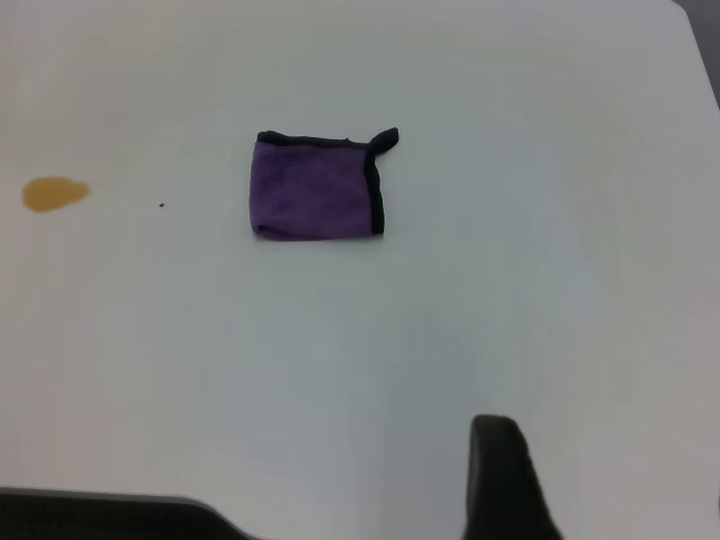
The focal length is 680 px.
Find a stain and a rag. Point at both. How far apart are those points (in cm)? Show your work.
Stain: at (53, 195), depth ≈ 59.3 cm
Rag: at (317, 188), depth ≈ 58.9 cm
Gap across the image ≈ 22.7 cm
Depth gap = 59.3 - 58.9 = 0.4 cm
Total distance = √(gap across the image² + depth gap²) = √(22.7² + 0.4²) = 22.7 cm
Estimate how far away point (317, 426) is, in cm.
48.8
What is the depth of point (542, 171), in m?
0.624
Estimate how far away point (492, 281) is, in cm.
55.8
